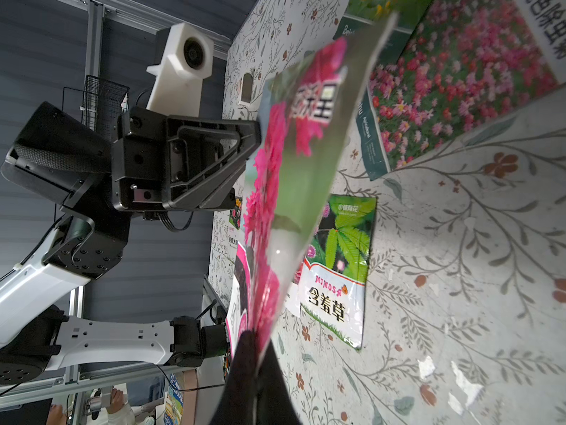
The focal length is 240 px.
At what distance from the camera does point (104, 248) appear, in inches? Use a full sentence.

Point (104, 248) sits 8.7 in from the camera.

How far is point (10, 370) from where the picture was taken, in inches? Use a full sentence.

The camera's distance to point (10, 370) comes out to 10.9 in.

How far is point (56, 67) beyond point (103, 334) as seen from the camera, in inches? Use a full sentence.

With point (103, 334) set to zero depth, point (56, 67) sits at 6.9 in.

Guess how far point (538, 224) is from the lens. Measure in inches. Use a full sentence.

From the viewpoint of this photo, point (538, 224) is 6.1 in away.

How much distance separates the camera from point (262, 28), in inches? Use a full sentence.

Point (262, 28) has a depth from the camera of 20.2 in.

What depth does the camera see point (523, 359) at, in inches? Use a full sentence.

Point (523, 359) appears at a camera distance of 6.2 in.

